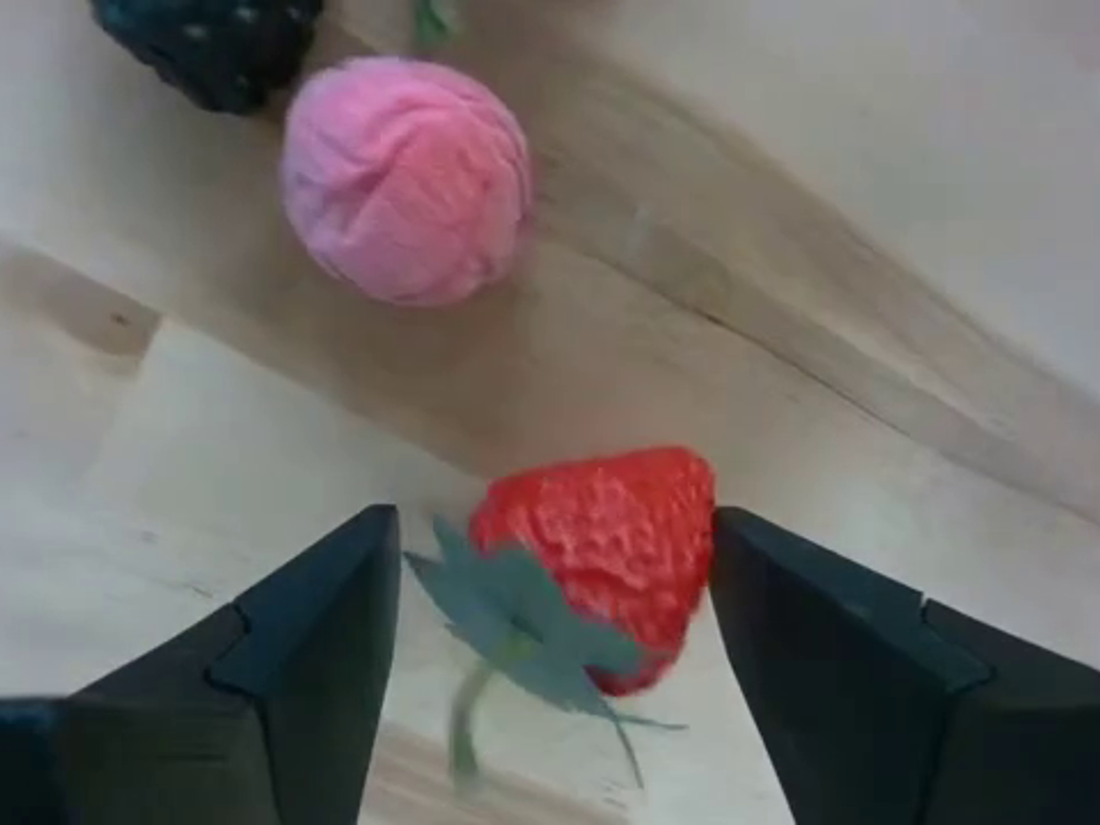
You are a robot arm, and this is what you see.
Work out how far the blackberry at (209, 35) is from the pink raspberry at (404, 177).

2.6 cm

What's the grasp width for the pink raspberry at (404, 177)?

2.7 cm

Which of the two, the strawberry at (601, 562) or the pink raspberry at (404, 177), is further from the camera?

The strawberry

